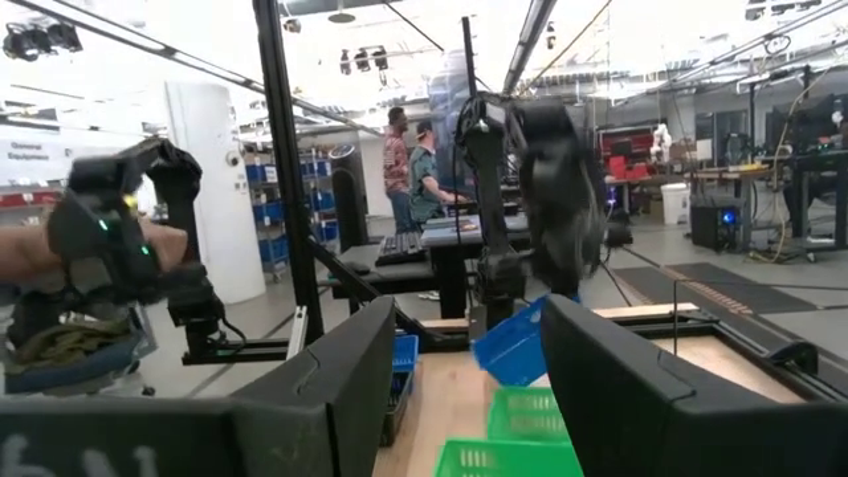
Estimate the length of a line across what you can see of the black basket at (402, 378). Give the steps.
Physical span ≈ 10.8 cm
Opposite edges: (389, 446), (403, 373)
Span in the image = sqrt((403 - 389)^2 + (446 - 373)^2) = 74 px
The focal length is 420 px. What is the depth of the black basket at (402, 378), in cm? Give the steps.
Distance from the camera = focal length * physical span / span in the image = 420 * 10.8 / 74 = 61.3 cm
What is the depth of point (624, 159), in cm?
463.3
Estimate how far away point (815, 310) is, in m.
2.661
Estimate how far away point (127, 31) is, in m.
3.282
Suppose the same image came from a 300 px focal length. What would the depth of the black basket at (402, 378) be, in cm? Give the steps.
Distance from the camera = focal length * physical span / span in the image = 300 * 10.8 / 74 = 43.8 cm
